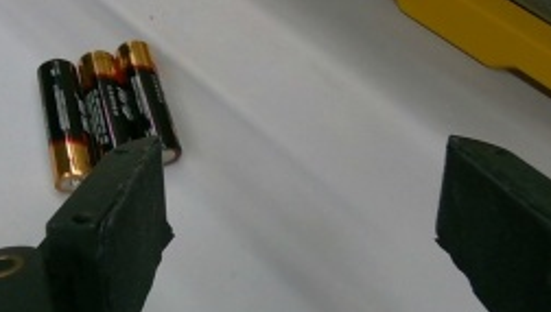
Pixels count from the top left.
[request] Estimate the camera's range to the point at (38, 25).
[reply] About 0.191 metres.
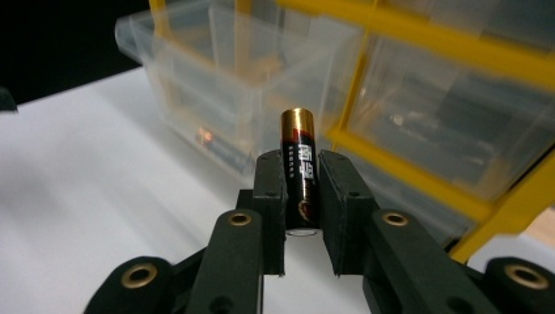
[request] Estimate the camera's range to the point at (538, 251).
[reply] About 0.301 metres.
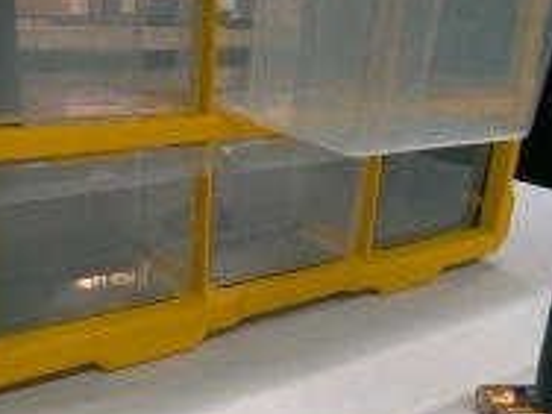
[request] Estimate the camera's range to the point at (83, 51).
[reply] About 0.263 metres.
